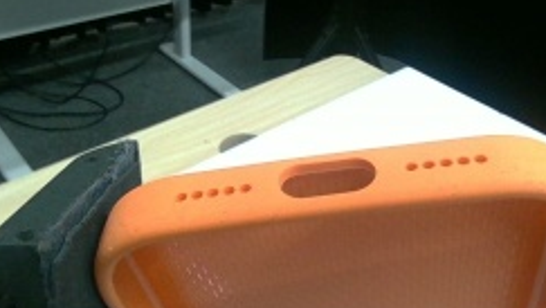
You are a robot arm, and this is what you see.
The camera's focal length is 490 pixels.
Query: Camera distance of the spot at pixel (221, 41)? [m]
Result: Approximately 2.09 meters.
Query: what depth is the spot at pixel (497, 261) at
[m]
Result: The depth is 0.08 meters.
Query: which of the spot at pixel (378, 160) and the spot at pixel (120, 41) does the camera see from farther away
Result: My answer is the spot at pixel (120, 41).
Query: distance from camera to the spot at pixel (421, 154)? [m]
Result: The depth is 0.07 meters.
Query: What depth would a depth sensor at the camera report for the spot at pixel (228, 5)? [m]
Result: I'd estimate 2.38 meters.
